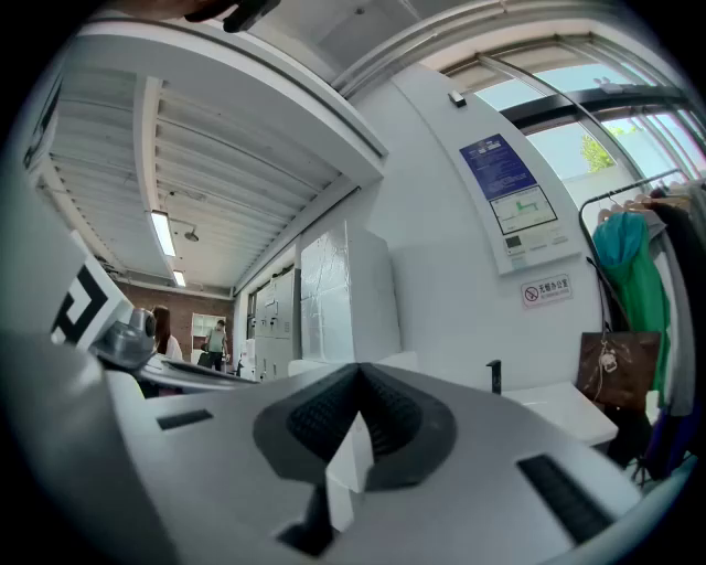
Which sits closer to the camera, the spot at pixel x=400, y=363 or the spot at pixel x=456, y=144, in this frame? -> the spot at pixel x=400, y=363
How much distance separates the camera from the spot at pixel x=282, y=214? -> 6.6 feet
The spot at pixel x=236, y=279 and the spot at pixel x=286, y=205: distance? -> 11.4 feet
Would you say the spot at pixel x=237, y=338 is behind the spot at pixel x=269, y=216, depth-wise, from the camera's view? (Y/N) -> Y
